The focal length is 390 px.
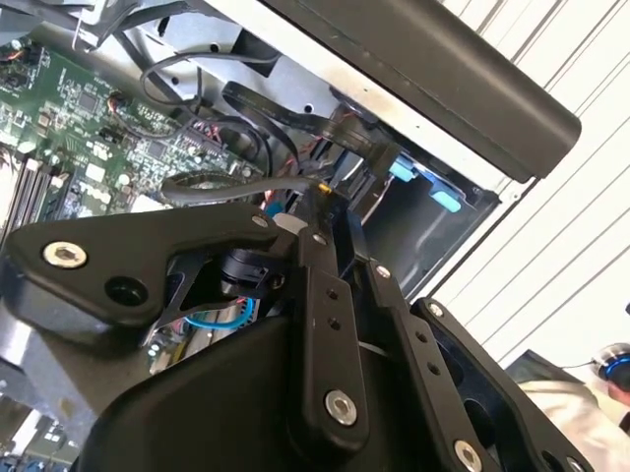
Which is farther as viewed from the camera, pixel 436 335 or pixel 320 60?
pixel 320 60

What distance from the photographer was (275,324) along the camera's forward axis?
87 mm

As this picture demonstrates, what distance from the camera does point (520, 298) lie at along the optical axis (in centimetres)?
42.8

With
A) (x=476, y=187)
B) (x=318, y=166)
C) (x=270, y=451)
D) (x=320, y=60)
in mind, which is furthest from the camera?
(x=318, y=166)

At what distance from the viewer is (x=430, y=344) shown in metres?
0.094

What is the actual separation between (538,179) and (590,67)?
0.210m

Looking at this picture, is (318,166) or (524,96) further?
(318,166)

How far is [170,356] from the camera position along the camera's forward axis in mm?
408

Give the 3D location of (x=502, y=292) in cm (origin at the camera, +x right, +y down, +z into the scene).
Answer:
(20.6, 6.4, 42.3)

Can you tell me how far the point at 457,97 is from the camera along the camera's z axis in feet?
0.534

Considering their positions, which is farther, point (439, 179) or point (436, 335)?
point (439, 179)

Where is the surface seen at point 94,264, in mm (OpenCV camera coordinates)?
(-40, 5, 70)

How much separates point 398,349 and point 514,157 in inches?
4.99

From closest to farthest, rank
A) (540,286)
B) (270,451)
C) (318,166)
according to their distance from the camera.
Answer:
(270,451) < (318,166) < (540,286)

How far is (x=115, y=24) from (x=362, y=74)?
0.388ft

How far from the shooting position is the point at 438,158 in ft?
0.579

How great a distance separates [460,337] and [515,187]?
0.106 meters

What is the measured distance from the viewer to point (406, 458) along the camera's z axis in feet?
0.230

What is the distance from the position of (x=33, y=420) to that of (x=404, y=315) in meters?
0.381

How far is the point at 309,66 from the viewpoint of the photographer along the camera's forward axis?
0.510 ft

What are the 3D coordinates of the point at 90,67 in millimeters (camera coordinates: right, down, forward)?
(-173, -129, 298)

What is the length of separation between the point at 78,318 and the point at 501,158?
0.174m

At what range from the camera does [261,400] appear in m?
0.068
